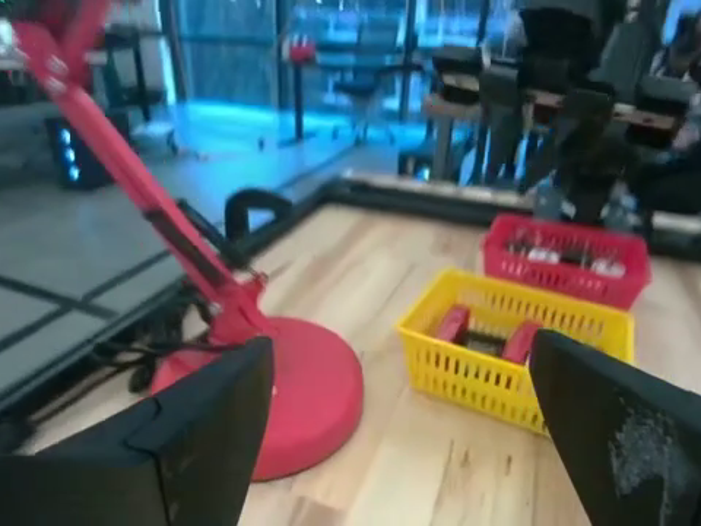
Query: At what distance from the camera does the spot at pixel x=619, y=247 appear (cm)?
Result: Somewhere near 48.5 cm.
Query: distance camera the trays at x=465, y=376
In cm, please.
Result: The camera is 32.1 cm from the trays at x=465, y=376.
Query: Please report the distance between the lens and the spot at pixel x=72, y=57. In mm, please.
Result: The camera is 311 mm from the spot at pixel x=72, y=57.
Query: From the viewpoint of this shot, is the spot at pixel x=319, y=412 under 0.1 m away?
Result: no
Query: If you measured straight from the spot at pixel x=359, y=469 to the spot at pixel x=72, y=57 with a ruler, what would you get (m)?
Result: Just about 0.321 m.
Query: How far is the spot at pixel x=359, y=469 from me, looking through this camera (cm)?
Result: I'd say 29.2 cm.
